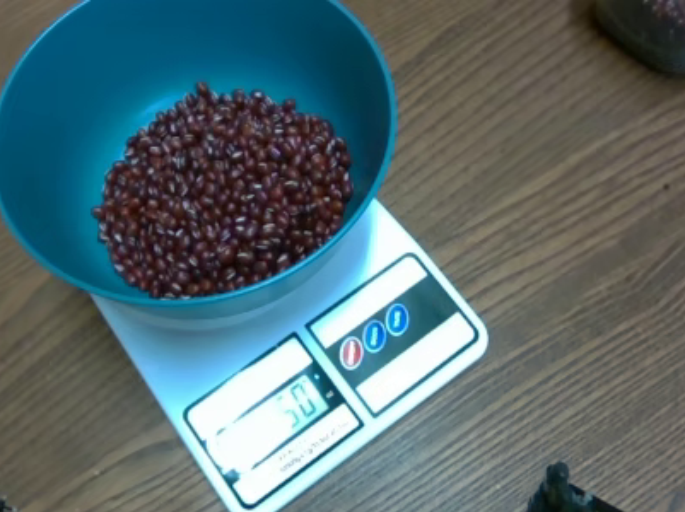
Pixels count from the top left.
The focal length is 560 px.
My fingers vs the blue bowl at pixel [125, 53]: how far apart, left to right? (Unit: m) Roughly 0.072 meters to the left for the blue bowl at pixel [125, 53].
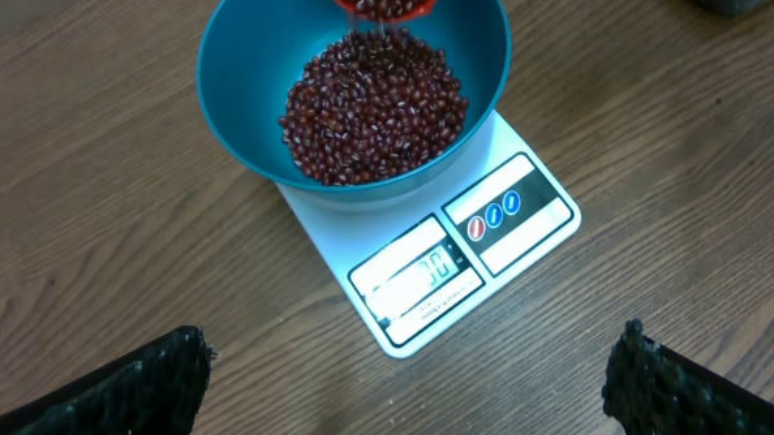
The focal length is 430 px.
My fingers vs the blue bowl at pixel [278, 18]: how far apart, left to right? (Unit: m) Roughly 0.087 meters to the left for the blue bowl at pixel [278, 18].
